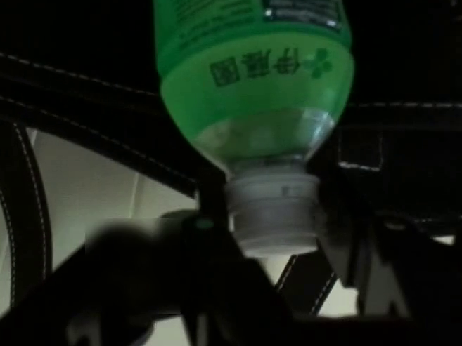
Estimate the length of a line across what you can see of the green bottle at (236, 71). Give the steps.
Physical span ≈ 5.9 cm
Edge pixels: (159, 76), (354, 64)
Apparent span = √((354 - 159)² + (76 - 64)²) = 195 px
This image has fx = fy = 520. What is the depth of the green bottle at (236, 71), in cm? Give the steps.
Distance from the camera = focal length × physical span / apparent span = 520 × 5.9 / 195 = 15.7 cm
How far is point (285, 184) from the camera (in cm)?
15.1
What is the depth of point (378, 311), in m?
0.111
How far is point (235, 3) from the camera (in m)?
0.146
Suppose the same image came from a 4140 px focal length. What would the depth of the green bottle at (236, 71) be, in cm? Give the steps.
Distance from the camera = focal length × physical span / apparent span = 4140 × 5.9 / 195 = 125.3 cm
